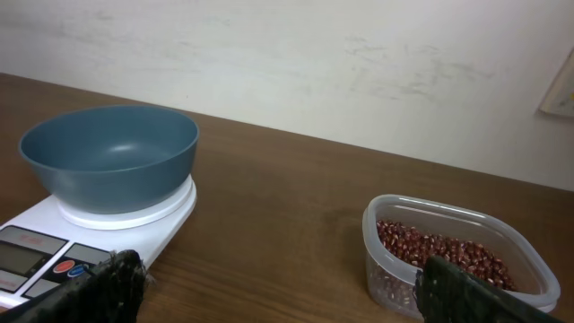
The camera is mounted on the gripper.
- What's the camera depth reading for the bowl seen at column 108, row 153? Tell me briefly.
- Depth: 0.38 metres.
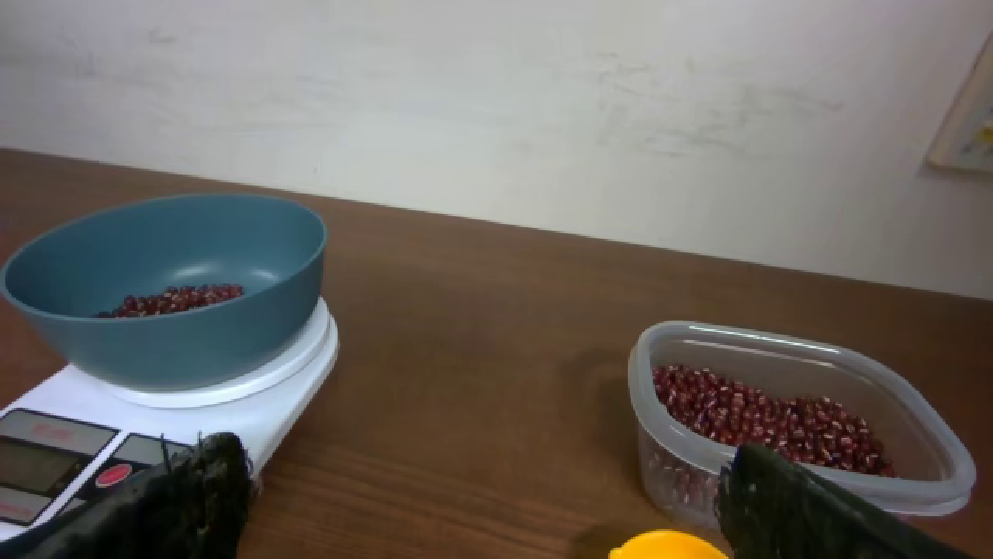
- What's the camera depth reading for the scale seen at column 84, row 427? Tell me briefly.
- Depth: 0.28 metres.
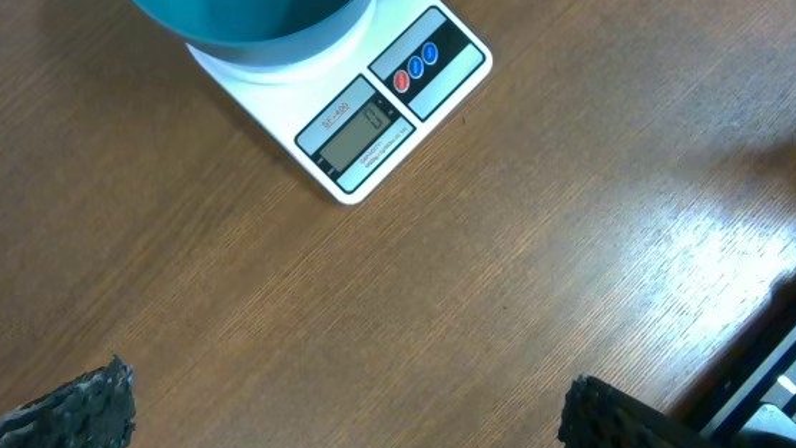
- What's the camera depth reading for the scale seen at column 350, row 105? Tell me briefly.
- Depth: 0.33 metres.
